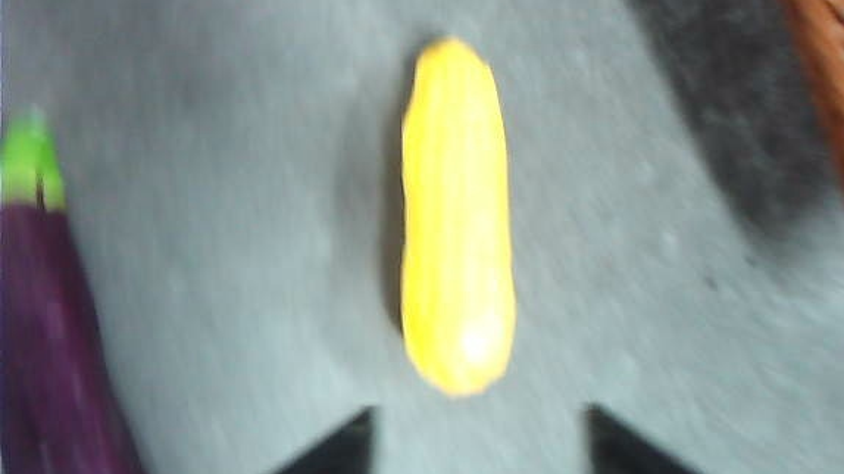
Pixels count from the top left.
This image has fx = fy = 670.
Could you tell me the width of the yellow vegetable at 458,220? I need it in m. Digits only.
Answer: 0.040
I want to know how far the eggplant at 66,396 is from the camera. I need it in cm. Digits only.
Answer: 21.7
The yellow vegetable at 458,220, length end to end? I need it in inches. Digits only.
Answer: 5.5
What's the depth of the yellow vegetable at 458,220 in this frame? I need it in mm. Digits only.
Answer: 243
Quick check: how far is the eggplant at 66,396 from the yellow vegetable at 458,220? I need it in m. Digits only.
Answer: 0.141
